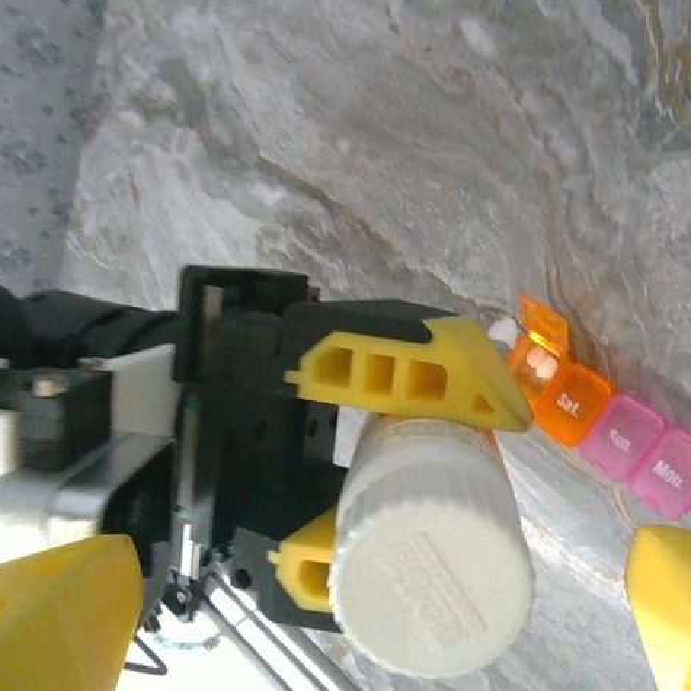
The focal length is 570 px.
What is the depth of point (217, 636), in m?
0.501
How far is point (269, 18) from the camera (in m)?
0.440
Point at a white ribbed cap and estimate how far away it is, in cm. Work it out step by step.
Location: (431, 573)
Edge pixels: (333, 559), (530, 559)
Size in the image = 530 - 333 = 197 px
Real size ≈ 3.8 cm
Depth = focal length · real size / size in the image = 570 · 3.8 / 197 = 11.0 cm
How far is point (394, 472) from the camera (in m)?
0.120
